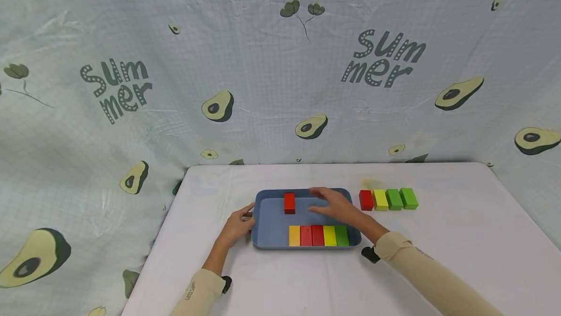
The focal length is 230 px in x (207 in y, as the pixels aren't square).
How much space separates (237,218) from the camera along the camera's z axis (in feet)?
1.825

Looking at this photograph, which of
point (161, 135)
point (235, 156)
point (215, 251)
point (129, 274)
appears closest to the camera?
point (215, 251)

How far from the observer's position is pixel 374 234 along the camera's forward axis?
18.01 inches

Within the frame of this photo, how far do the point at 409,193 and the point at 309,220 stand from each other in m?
0.299

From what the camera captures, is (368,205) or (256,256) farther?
(368,205)

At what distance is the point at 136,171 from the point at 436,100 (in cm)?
78.9

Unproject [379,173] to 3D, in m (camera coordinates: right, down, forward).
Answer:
(0.324, 0.057, 0.754)

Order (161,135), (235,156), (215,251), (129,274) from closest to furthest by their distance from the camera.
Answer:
(215,251) → (129,274) → (161,135) → (235,156)

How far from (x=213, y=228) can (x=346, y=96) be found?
20.86 inches

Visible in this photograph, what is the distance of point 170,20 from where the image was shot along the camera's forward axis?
44.1 cm

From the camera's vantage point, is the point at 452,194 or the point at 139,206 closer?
the point at 139,206

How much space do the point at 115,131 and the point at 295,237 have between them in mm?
494

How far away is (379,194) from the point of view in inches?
25.67

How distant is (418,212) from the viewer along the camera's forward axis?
626 mm

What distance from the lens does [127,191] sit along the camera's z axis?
20.89 inches

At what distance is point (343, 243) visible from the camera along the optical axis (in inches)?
22.35

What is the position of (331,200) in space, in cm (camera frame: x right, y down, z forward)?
(11.8, 11.0, 53.2)

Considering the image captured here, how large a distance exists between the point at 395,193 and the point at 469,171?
0.996 ft

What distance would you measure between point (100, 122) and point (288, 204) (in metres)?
0.482

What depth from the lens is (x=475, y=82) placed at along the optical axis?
1.849 feet

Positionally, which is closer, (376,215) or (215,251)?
(215,251)

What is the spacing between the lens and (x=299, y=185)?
0.725 m

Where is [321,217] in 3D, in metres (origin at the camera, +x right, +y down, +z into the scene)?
(0.111, 0.178, 0.618)
